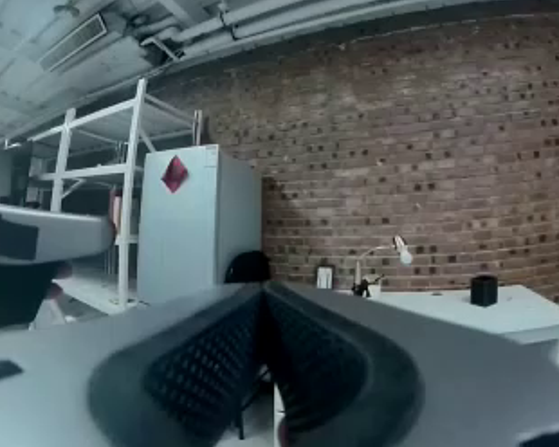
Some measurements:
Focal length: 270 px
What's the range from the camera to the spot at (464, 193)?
It's 1.38m away.

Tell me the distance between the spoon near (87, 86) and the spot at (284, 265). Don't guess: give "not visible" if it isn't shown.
not visible

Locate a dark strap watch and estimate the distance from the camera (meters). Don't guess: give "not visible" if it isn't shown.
not visible

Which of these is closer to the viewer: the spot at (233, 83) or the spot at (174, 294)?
It looks like the spot at (174, 294) is nearer.

